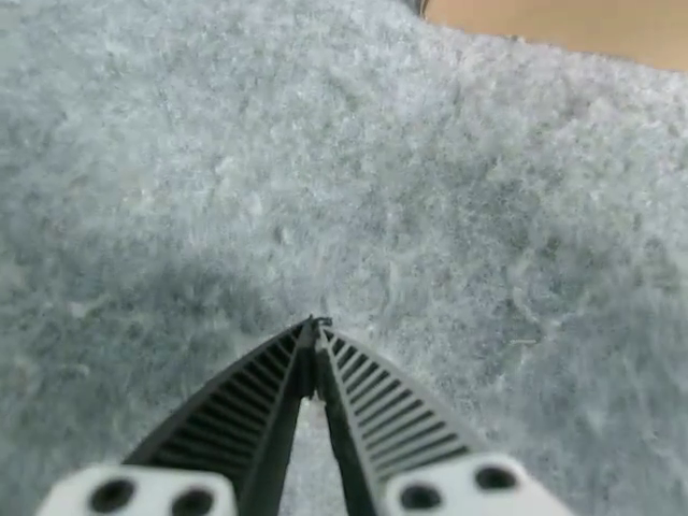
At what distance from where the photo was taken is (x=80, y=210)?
17.0cm

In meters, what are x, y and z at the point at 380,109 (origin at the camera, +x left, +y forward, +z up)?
(-0.013, 0.191, 0.059)

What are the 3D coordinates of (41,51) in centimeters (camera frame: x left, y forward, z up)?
(11.6, 18.5, 7.9)

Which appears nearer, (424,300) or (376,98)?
(424,300)

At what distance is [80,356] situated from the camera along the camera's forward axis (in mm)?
157

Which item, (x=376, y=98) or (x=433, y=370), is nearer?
(x=433, y=370)

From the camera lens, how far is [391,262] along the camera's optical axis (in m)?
0.17

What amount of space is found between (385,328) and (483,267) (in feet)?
0.14

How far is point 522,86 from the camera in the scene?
0.657ft

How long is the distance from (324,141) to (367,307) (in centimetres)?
6.6

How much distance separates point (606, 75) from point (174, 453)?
21.6 cm

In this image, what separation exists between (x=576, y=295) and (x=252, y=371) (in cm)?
12.6

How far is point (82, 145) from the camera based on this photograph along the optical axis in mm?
176

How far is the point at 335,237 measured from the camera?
17.6 centimetres

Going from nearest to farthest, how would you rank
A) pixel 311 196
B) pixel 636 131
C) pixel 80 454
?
pixel 80 454 → pixel 311 196 → pixel 636 131

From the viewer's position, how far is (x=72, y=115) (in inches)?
7.05

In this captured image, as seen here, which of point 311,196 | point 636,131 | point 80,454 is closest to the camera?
point 80,454

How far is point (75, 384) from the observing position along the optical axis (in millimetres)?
155

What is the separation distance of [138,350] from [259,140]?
8.6 cm

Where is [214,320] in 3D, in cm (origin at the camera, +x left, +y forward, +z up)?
(4.4, 16.4, -2.1)

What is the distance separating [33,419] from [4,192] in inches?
3.08

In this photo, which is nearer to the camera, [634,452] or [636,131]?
[634,452]

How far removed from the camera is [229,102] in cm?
18.6
